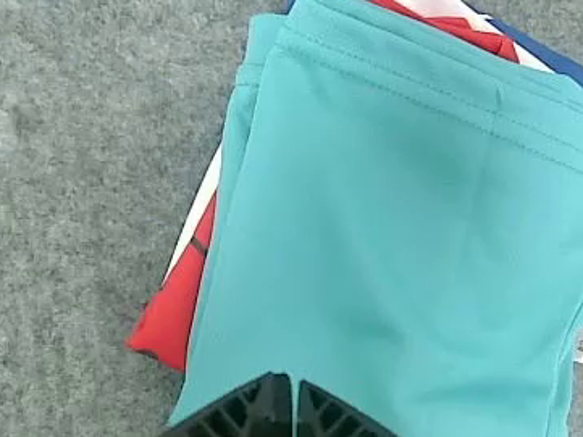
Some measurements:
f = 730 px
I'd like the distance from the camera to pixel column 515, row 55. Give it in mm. 279 mm or so.
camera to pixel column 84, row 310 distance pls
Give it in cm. About 29.2 cm from the camera.
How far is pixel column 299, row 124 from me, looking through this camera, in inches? It's 10.1 in away.
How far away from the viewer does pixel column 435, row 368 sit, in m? 0.258 m from the camera.
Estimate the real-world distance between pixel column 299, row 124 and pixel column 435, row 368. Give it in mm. Around 100 mm, point to point.
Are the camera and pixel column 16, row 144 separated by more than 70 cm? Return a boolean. false
